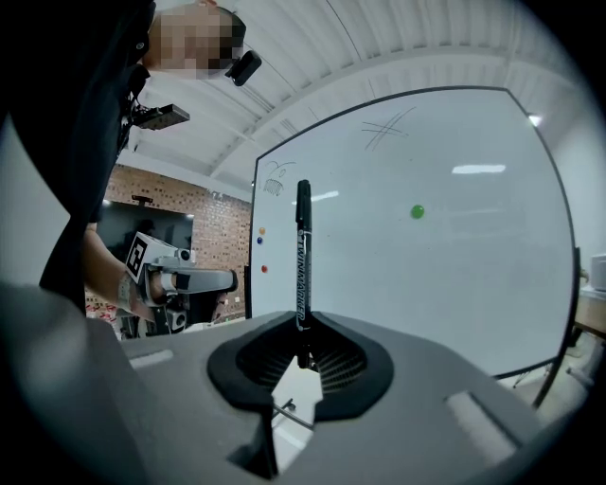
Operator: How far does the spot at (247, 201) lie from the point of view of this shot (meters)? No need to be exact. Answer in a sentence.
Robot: The distance from the camera to the spot at (247, 201) is 2.93 meters.
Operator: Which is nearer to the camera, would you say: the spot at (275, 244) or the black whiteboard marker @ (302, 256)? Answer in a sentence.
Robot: Comparing the spot at (275, 244) with the black whiteboard marker @ (302, 256), the nearer to the camera is the black whiteboard marker @ (302, 256).
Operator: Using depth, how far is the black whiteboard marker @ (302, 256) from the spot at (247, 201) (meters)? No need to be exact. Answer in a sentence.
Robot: The real-world distance between the black whiteboard marker @ (302, 256) and the spot at (247, 201) is approximately 3.20 meters.
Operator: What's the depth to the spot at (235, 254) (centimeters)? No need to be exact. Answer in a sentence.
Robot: In camera coordinates, the spot at (235, 254) has a depth of 263 centimeters.
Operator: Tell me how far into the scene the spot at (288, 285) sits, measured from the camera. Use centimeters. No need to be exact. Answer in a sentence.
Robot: Relative to the camera, the spot at (288, 285) sits at a depth of 49 centimeters.
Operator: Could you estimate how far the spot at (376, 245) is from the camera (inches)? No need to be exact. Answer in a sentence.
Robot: In this image, the depth of the spot at (376, 245) is roughly 13 inches.
